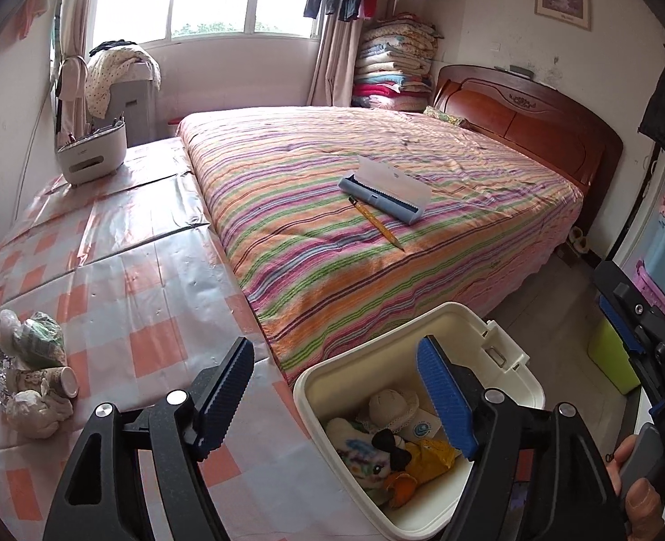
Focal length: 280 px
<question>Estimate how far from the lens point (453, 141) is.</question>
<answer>It's roughly 1181 millimeters from the lens.</answer>
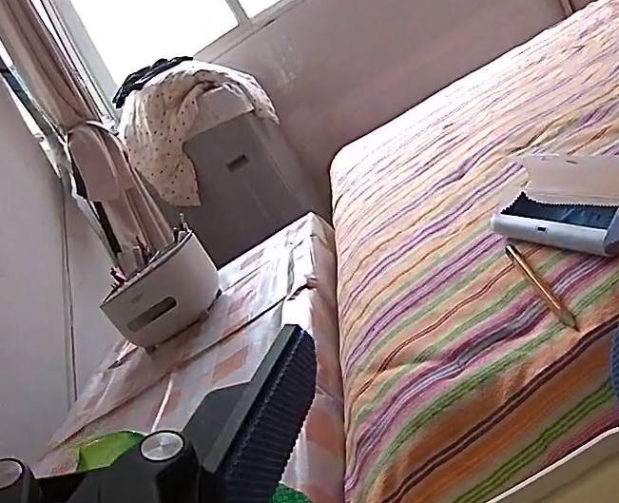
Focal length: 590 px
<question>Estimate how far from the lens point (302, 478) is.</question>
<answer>It's roughly 406 millimeters from the lens.</answer>
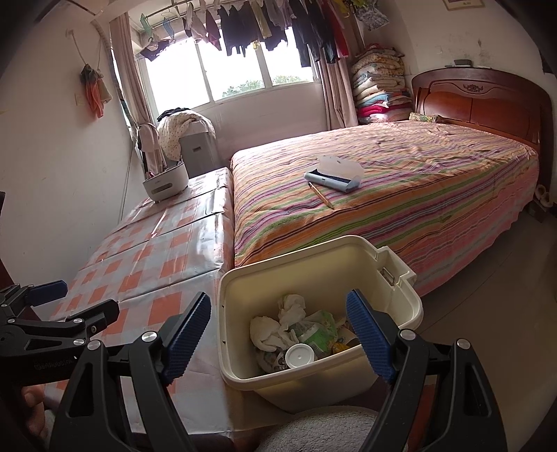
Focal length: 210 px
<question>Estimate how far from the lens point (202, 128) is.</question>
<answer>It's roughly 1910 millimeters from the lens.</answer>
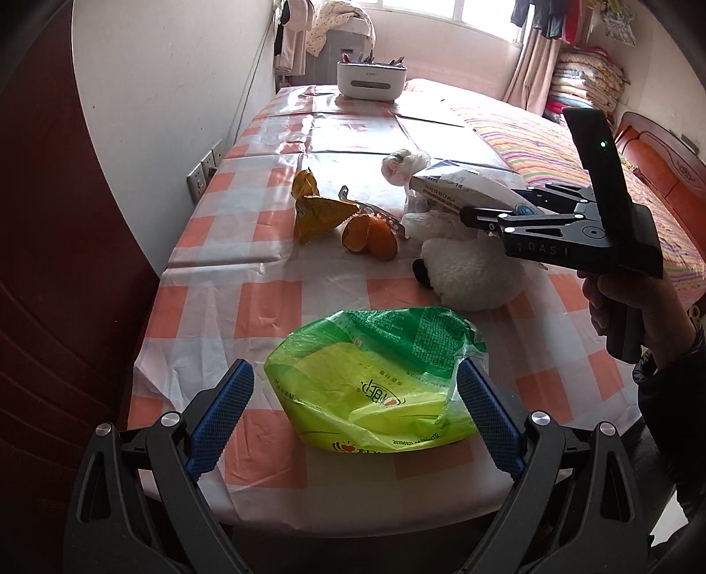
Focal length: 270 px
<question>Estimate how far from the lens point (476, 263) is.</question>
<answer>It's roughly 204 millimeters from the lens.</answer>
